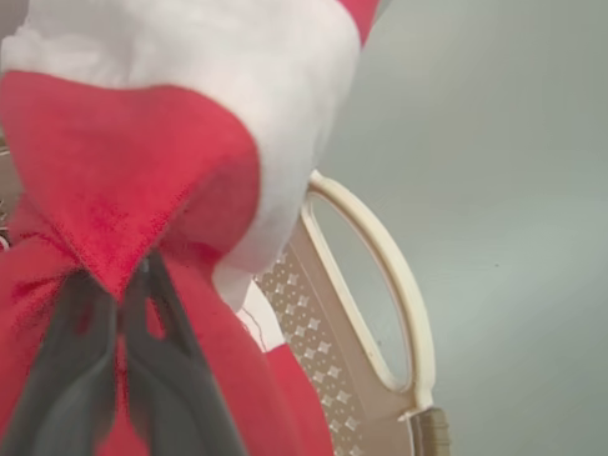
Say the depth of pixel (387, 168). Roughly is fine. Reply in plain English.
Pixel (387, 168) sits 52 cm from the camera.

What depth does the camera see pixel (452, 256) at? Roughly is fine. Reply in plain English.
Measured from the camera, pixel (452, 256) is 52 cm away.

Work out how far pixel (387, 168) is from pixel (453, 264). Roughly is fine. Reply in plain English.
Between pixel (387, 168) and pixel (453, 264), the distance is 9 cm.

